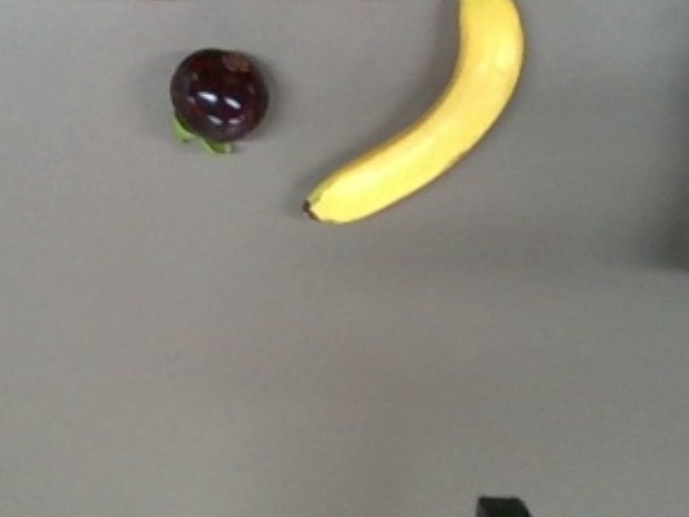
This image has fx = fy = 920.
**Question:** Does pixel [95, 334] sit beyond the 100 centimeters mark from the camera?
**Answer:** No.

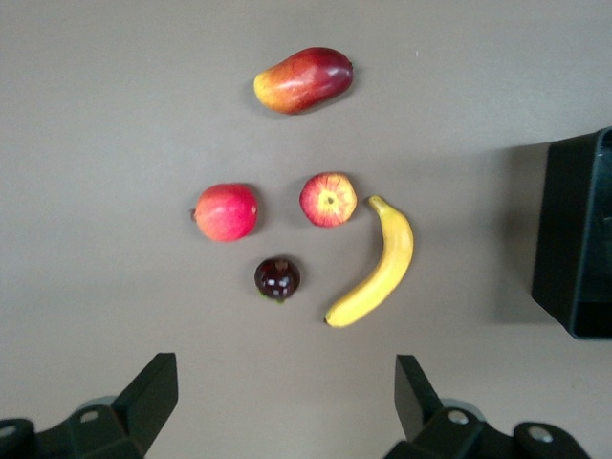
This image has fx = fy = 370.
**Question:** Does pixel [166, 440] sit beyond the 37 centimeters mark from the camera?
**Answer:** Yes.

